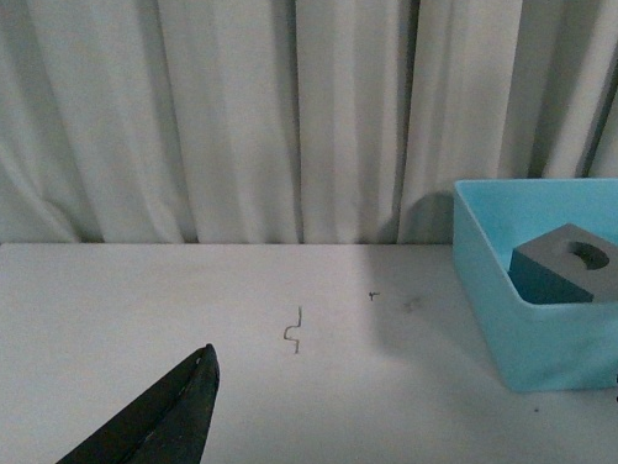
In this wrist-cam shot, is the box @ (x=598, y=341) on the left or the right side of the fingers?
From what I can see, right.
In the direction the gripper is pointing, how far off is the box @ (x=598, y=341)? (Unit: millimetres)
About 224 millimetres.
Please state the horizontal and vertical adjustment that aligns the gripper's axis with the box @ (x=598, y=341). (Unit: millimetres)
It's 179 millimetres to the right and 190 millimetres down in the gripper's frame.
